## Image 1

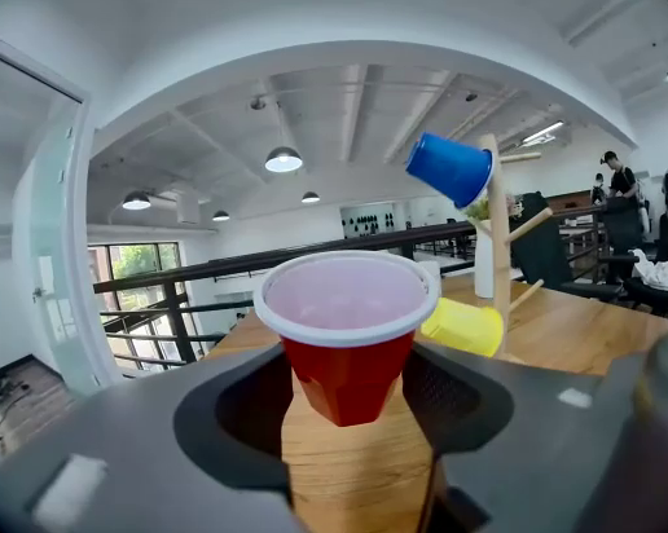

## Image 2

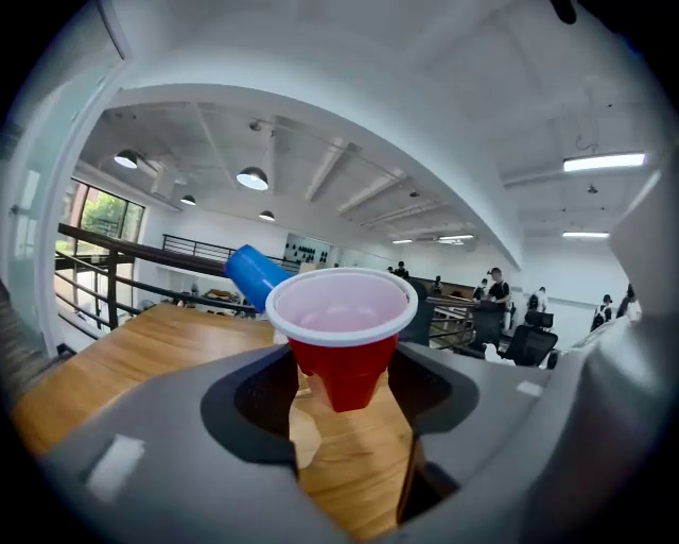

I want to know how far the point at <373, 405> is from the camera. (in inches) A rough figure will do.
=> 14
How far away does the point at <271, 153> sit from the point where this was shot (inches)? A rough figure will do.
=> 114
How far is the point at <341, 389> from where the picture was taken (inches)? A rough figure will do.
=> 3
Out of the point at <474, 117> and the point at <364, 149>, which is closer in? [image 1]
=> point at <474, 117>
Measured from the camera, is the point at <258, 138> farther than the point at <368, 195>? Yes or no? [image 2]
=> no
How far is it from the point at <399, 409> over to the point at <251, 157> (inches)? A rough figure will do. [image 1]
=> 204
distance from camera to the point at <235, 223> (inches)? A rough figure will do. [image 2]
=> 192
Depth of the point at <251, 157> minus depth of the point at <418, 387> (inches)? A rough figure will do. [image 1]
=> 157
